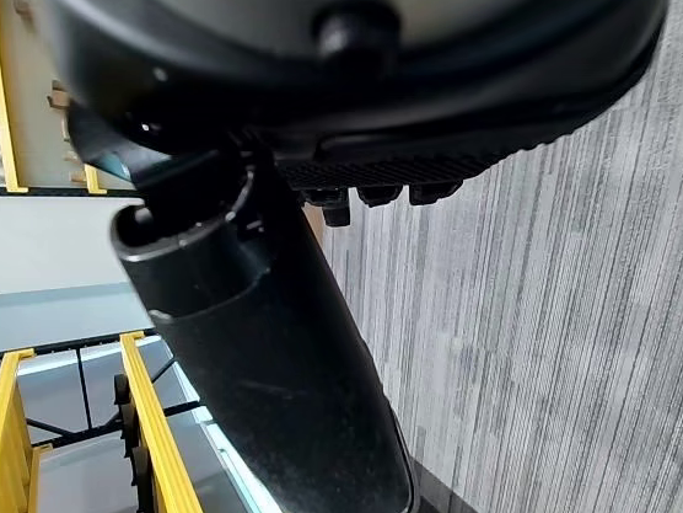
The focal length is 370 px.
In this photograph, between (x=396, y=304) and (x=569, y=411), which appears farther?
(x=396, y=304)

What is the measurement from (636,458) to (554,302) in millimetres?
279

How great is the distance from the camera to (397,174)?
0.079 m

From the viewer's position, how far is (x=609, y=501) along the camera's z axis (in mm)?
630

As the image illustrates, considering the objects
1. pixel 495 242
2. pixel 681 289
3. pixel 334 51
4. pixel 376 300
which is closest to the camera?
pixel 334 51

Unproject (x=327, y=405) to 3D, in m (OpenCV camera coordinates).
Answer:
(-0.003, 0.033, 0.080)

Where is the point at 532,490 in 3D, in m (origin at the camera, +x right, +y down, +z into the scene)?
(0.397, 0.486, 0.752)

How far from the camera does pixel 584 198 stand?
0.645m

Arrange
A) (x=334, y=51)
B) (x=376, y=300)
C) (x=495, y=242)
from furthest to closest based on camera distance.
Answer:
1. (x=376, y=300)
2. (x=495, y=242)
3. (x=334, y=51)

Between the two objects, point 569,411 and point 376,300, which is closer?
point 569,411

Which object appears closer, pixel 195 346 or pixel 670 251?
pixel 195 346

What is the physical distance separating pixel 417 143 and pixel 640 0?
0.108ft

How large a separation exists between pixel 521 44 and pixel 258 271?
5.2 centimetres

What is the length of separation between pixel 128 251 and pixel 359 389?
0.056 metres

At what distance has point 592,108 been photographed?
63mm

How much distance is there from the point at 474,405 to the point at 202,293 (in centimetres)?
92.9

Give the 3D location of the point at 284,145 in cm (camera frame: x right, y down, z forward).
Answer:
(-1.0, -1.9, 6.4)

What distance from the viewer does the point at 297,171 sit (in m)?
0.074

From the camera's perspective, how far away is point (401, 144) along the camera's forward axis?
6.6 cm

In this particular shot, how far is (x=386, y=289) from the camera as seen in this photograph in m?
1.109

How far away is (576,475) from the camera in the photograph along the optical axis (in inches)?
26.65

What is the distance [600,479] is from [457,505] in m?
0.402

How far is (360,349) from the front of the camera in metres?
0.088
